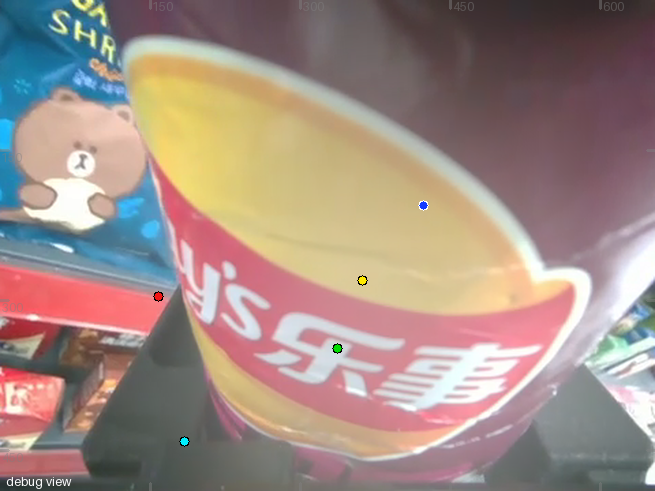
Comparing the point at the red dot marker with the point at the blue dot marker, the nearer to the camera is the point at the blue dot marker.
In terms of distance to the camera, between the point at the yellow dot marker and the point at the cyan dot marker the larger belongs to the point at the cyan dot marker.
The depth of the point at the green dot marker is 53 mm.
